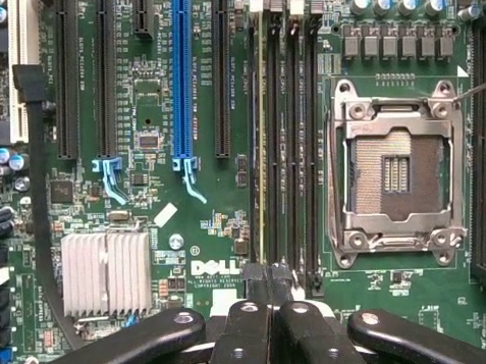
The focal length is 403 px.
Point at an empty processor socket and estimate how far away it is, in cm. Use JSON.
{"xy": [393, 172], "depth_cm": 21.9}
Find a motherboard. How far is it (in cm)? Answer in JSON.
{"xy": [150, 104], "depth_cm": 21.7}
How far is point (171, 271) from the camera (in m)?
0.219
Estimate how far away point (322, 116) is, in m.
0.219
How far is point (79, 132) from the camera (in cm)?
21.6
